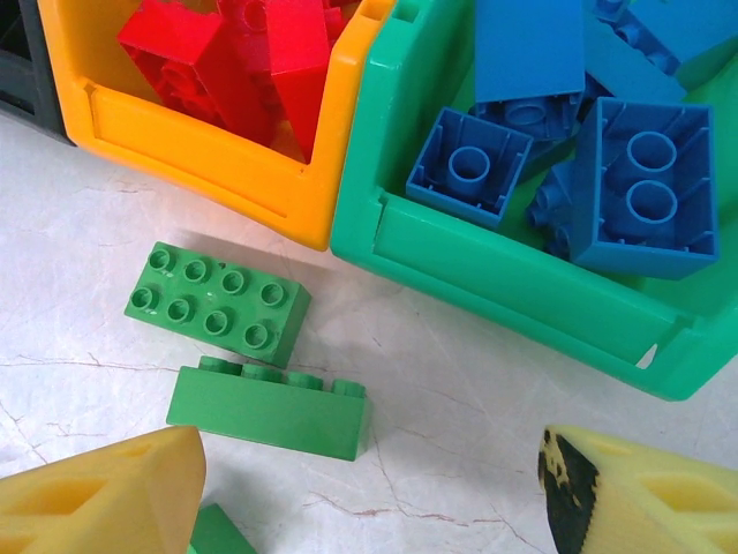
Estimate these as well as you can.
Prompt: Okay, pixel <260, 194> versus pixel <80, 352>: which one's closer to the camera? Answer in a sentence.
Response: For pixel <260, 194> versus pixel <80, 352>, closer to the camera is pixel <260, 194>.

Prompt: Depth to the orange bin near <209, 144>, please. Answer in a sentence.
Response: The orange bin near <209, 144> has a depth from the camera of 16.1 centimeters.

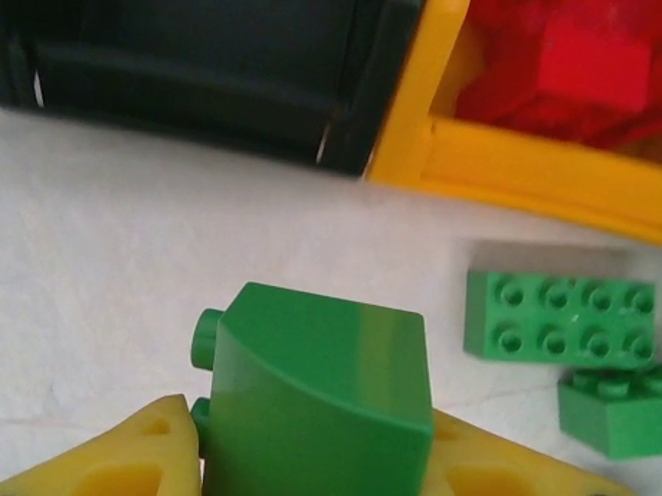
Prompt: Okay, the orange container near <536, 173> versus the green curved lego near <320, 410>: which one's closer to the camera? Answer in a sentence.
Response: For the orange container near <536, 173> versus the green curved lego near <320, 410>, closer to the camera is the green curved lego.

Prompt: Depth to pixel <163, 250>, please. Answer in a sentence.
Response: Pixel <163, 250> has a depth from the camera of 20.5 centimeters.

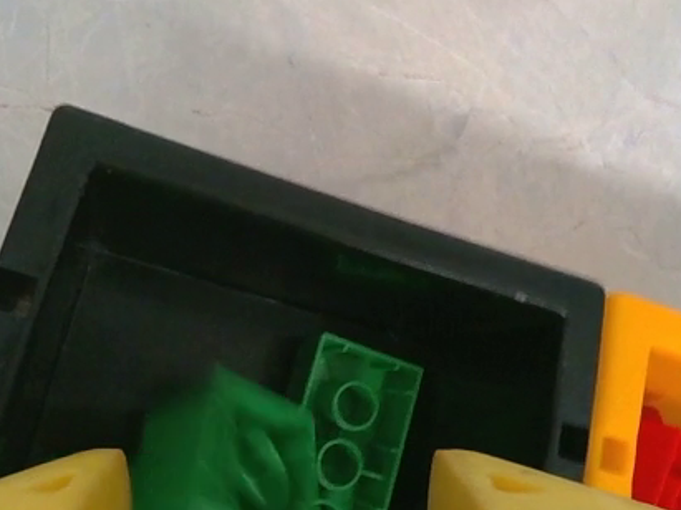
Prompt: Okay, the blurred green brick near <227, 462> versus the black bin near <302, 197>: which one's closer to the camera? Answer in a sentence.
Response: For the blurred green brick near <227, 462> versus the black bin near <302, 197>, closer to the camera is the black bin.

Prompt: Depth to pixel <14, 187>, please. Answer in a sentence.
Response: Pixel <14, 187> has a depth from the camera of 17.7 centimeters.

